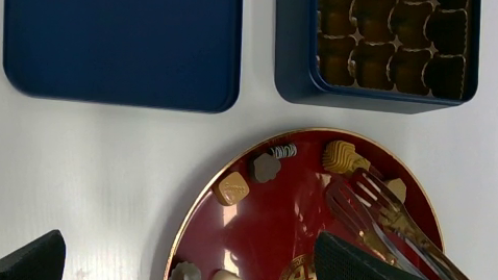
Q: What is the distance that the fingertips are from the red plate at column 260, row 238 in meters? Leave out the unit.
A: 0.231
Q: After going 0.13 m forward, am I still short of the square dark-blue tin at column 378, row 17?
A: yes
Q: How far ahead of the fingertips, along the approach axis, is the blue lid in meters? Leave out the unit.
A: 0.234
Q: Give the horizontal offset in the image from the fingertips to the blue lid. Give it in meters.
A: left by 0.061
Q: How should I move, left or right, to get my gripper in line with the square dark-blue tin at column 378, row 17?
A: right
